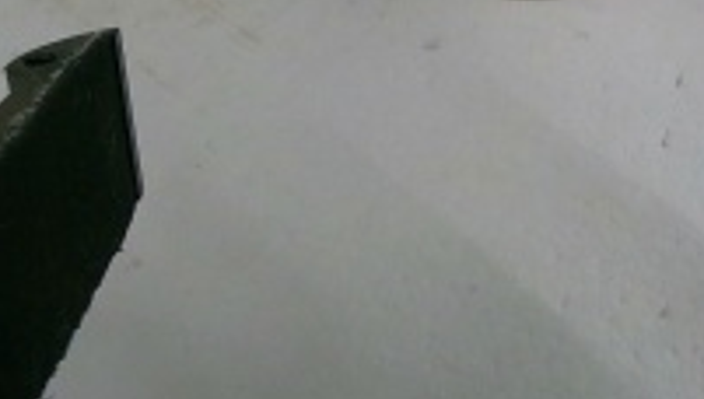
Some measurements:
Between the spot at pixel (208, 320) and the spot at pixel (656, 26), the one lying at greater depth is the spot at pixel (656, 26).
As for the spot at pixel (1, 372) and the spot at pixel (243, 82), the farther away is the spot at pixel (243, 82).
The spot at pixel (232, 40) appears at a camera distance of 7 inches.
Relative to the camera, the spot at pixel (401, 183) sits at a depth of 6 inches.
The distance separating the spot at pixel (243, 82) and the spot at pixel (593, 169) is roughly 3 inches.
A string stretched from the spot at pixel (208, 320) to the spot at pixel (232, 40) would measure 3 inches.
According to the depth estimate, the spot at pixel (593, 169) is 6 inches from the camera.
